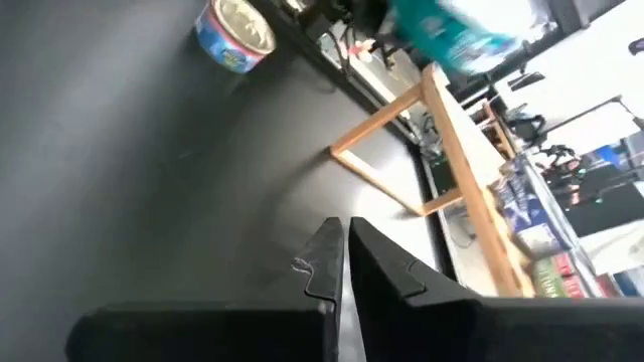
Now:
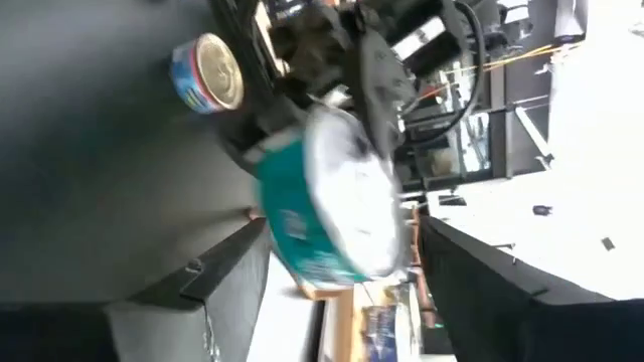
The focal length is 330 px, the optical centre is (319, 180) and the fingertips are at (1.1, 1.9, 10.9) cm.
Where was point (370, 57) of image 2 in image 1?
out of view
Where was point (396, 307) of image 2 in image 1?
[525, 170]
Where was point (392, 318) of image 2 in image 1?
[526, 179]
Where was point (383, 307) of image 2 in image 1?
[508, 176]
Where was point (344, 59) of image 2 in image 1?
out of view
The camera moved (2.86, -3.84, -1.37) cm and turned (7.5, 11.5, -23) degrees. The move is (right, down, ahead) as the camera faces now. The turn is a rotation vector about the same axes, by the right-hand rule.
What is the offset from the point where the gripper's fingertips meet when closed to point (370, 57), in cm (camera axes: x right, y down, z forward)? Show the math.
In image 1: out of view, so can't triangulate
Depth: about 19.3 cm
Right of the camera = (x - centre x) * depth / focal length = (370 - 319) * 19.3 / 330 = 3.0 cm
Down from the camera = (y - centre y) * depth / focal length = (57 - 180) * 19.3 / 330 = -7.2 cm
Offset = (right, down, depth) - fingertips = (3.0, -7.2, 19.3) - (1.1, 1.9, 10.9) = (1.9, -9.1, 8.4) cm
Would the fingertips close on that exact spot? no
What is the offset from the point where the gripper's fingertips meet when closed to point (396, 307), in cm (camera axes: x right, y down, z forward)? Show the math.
In image 1: (525, 170)
Lens distortion: small
With the camera's turn undone = (525, 170) rotated by (-7.5, -11.5, 23) degrees = (427, 274)
Disparity in y = 274 - 307 = -33 px
Pixels from centre = 274 - 180 = 94 px
Depth = (focal length * move down - pixels from centre * move ahead) / disparity = (330 * (-3.84) - 94 * (-1.37)) / (-33) = (-1267.2 - (-128.78)) / (-33) = -1138.42 / (-33) = 34.5 cm
Right of the camera = (x - centre x) * depth / focal length = (396 - 319) * 34.5 / 330 = 8.1 cm
Down from the camera = (y - centre y) * depth / focal length = (307 - 180) * 34.5 / 330 = 13.3 cm
Offset = (right, down, depth) - fingertips = (8.1, 13.3, 34.5) - (1.1, 1.9, 10.9) = (7.0, 11.4, 23.6) cm
Would the fingertips close on that exact spot? no
